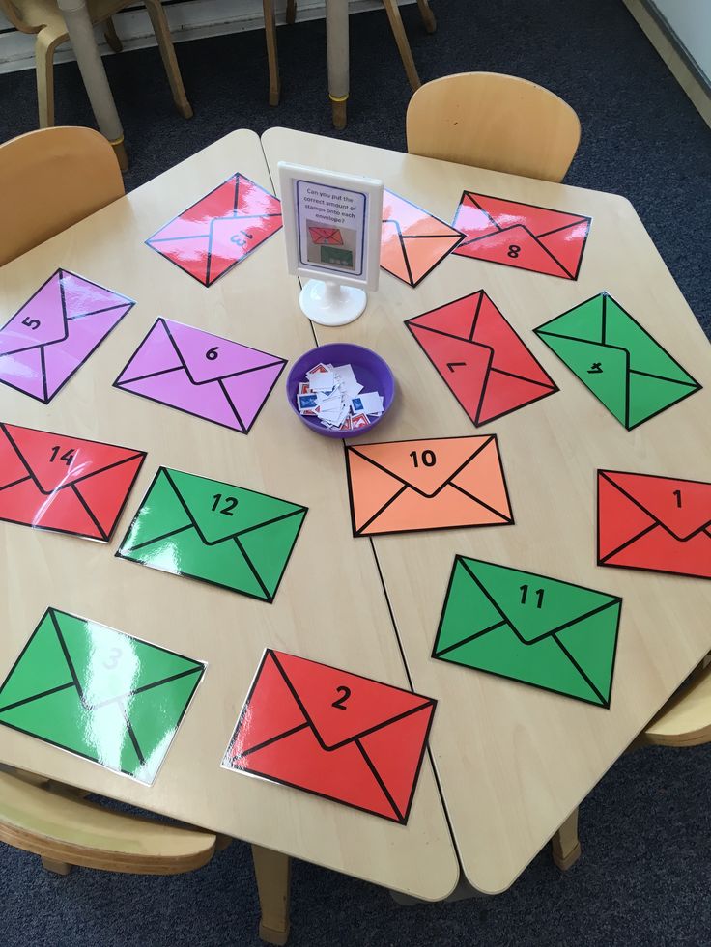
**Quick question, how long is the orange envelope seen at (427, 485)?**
Approx. 0.6 feet.

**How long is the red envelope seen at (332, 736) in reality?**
Approx. 0.7 feet.

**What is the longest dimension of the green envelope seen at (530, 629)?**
Approx. 0.7 feet.

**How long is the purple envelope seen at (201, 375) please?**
Approx. 0.6 feet.

